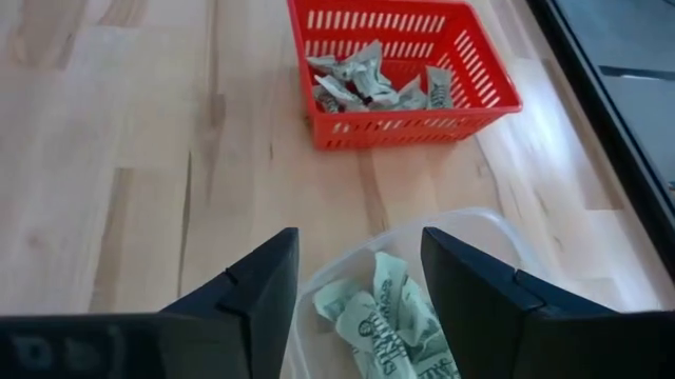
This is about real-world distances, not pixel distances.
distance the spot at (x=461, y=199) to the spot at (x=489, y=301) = 19.9 cm
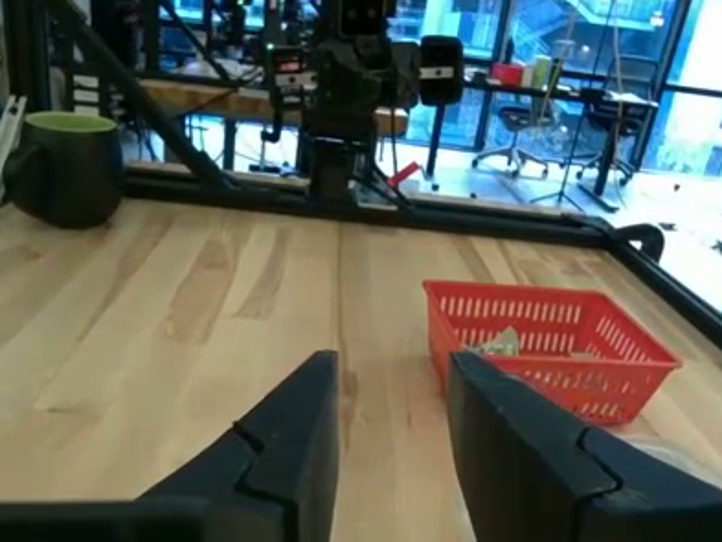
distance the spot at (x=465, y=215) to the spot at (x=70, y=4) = 52.4 cm
